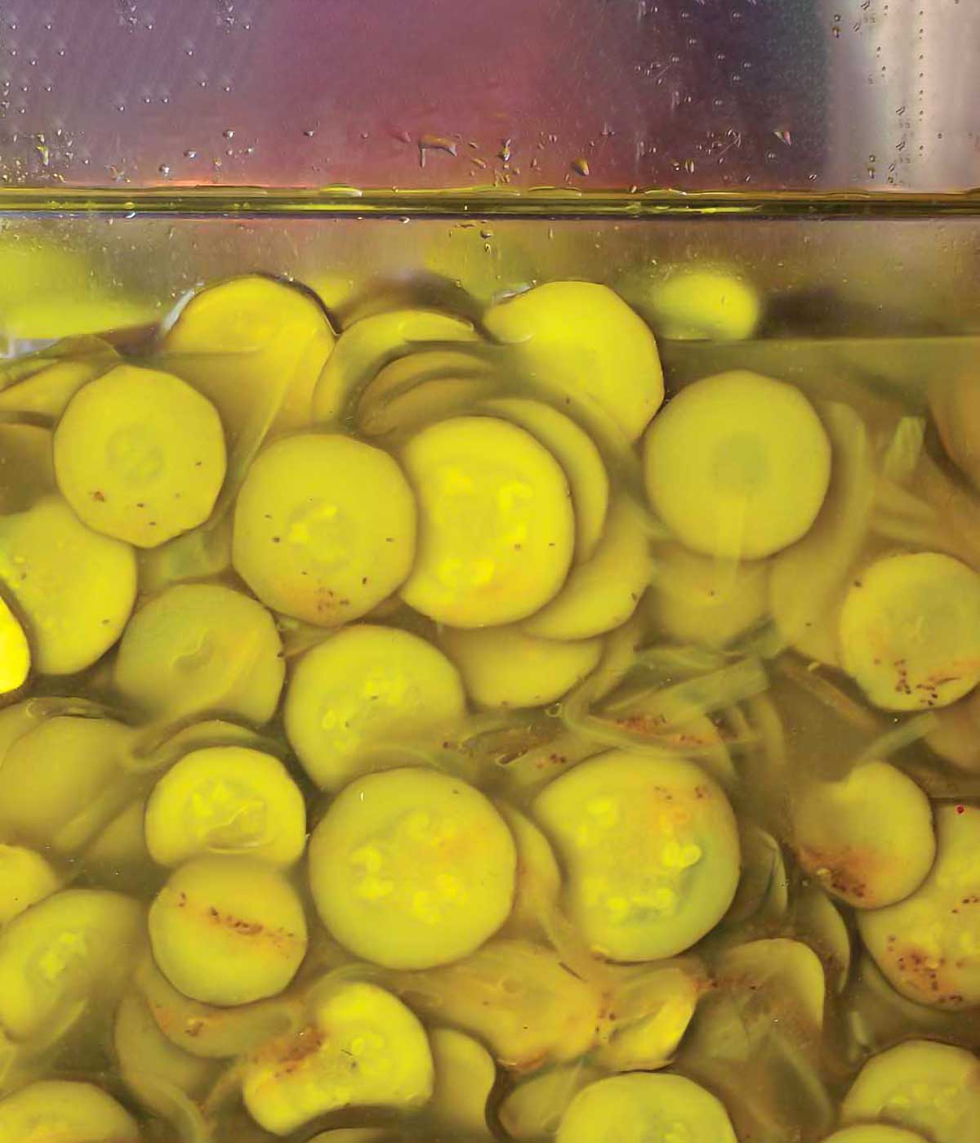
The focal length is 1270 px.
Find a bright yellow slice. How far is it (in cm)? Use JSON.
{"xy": [641, 853], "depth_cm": 25.0}
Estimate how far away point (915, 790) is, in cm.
25.5
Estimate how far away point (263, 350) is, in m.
0.248
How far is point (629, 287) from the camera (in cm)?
25.4
